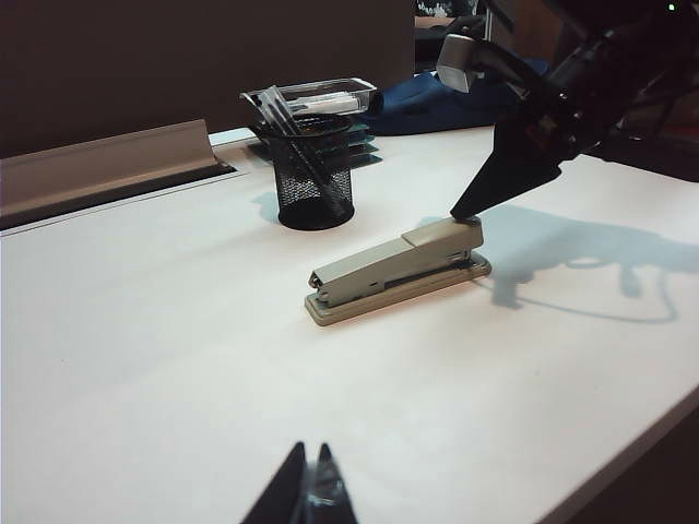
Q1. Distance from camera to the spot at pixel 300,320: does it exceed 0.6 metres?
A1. no

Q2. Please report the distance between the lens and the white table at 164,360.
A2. I'd say 34.8 centimetres.

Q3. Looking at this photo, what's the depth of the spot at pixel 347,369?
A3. Estimated at 33.0 centimetres.

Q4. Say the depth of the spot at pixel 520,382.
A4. Roughly 31.0 centimetres.

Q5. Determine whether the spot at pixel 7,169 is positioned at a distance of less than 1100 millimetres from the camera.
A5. yes

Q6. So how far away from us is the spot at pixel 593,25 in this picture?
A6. I'd say 35.1 centimetres.

